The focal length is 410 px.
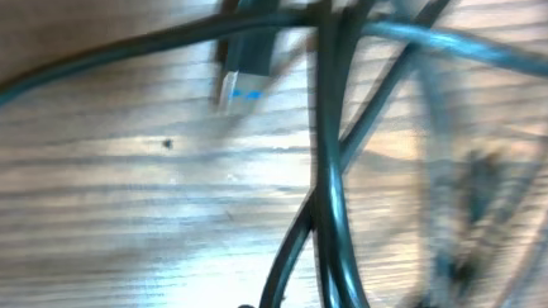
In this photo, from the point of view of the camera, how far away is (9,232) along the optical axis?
12.6 cm

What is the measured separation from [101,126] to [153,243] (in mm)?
44

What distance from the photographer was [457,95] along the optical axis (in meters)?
0.150

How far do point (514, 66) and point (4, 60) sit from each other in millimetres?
165

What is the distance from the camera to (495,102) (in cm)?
15.5

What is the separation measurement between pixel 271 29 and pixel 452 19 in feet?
0.205

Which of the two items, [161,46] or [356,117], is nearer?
[161,46]

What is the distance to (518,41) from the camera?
0.148 metres

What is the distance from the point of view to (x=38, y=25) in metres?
0.110

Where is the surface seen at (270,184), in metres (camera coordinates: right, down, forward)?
(-0.001, 0.011, 0.143)

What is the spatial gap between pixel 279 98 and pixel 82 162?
64mm

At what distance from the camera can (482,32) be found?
0.144m

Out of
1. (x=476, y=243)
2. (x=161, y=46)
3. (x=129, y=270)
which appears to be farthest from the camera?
(x=476, y=243)

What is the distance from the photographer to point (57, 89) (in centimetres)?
11.6

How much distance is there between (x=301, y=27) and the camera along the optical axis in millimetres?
126

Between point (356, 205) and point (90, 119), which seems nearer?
point (90, 119)

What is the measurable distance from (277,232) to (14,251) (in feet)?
0.286

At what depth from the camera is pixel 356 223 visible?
157 millimetres

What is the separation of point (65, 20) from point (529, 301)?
23.0 cm

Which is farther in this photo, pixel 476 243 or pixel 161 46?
pixel 476 243

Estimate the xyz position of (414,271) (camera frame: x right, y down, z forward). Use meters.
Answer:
(0.060, 0.051, 0.174)

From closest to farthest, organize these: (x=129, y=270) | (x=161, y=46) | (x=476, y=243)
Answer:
(x=161, y=46) → (x=129, y=270) → (x=476, y=243)

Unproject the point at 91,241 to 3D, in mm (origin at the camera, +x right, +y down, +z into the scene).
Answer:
(-60, 29, 133)
